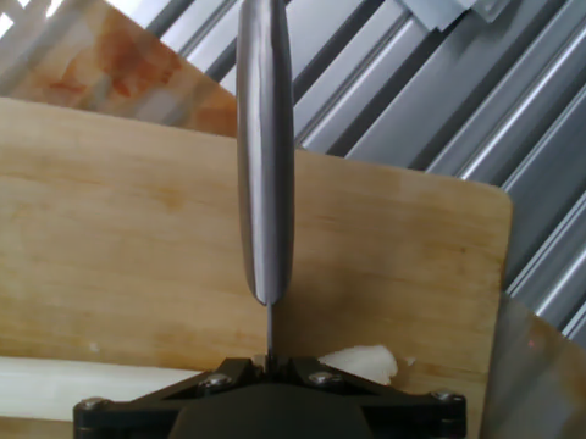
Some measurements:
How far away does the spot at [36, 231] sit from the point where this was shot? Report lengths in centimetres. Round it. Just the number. 27
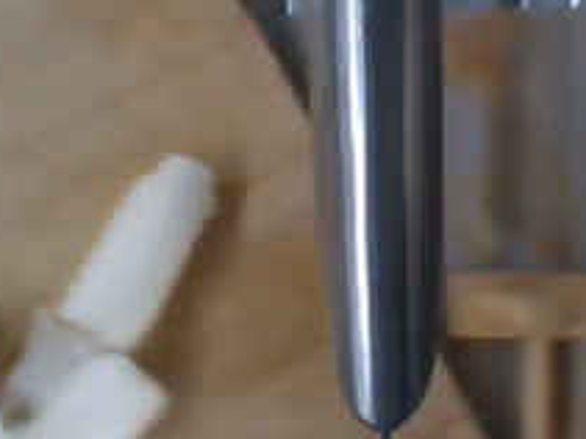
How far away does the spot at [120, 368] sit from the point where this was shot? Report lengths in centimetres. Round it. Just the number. 37
